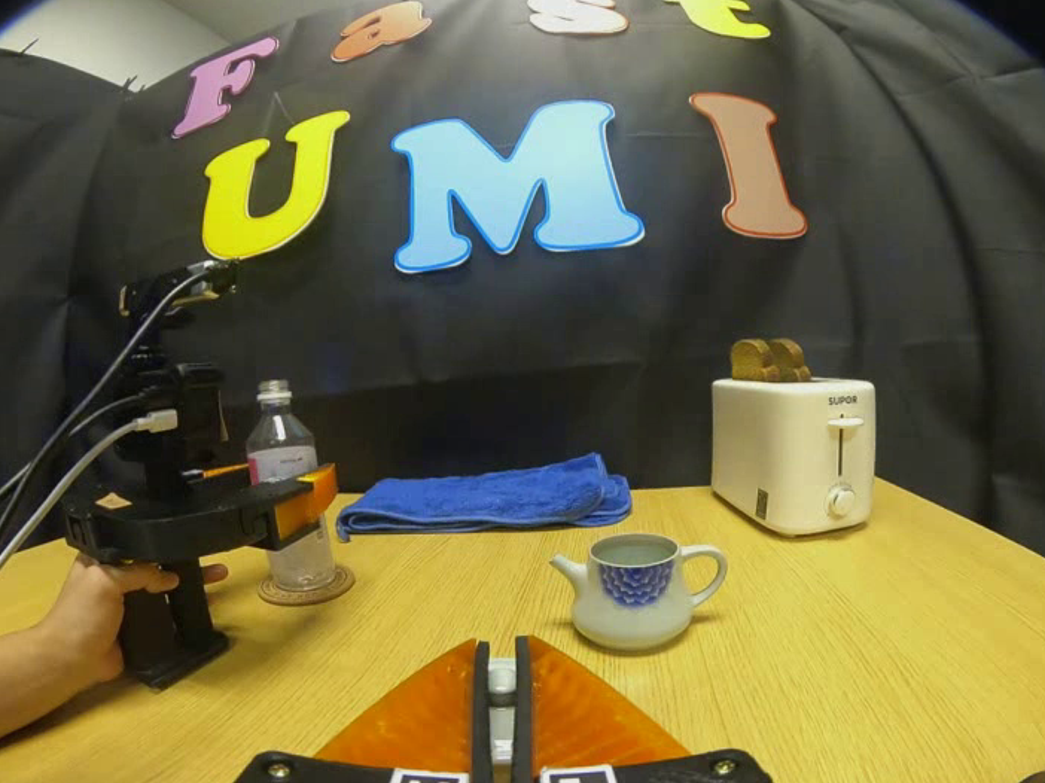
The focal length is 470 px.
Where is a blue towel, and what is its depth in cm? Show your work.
Location: (563, 494)
Endpoints: (351, 504), (628, 488)
Span in the image = sqrt((628 - 351)^2 + (504 - 488)^2) = 277 px
Physical span: about 34.6 cm
Distance = focal length * physical span / span in the image = 470 * 34.6 / 277 = 58.7 cm
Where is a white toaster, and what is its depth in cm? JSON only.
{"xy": [795, 427], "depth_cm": 37.3}
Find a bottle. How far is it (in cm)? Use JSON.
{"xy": [279, 445], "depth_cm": 33.2}
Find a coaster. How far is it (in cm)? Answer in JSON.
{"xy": [273, 591], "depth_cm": 36.2}
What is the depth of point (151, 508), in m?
0.214
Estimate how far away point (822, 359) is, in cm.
57.2
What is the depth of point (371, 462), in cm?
70.8
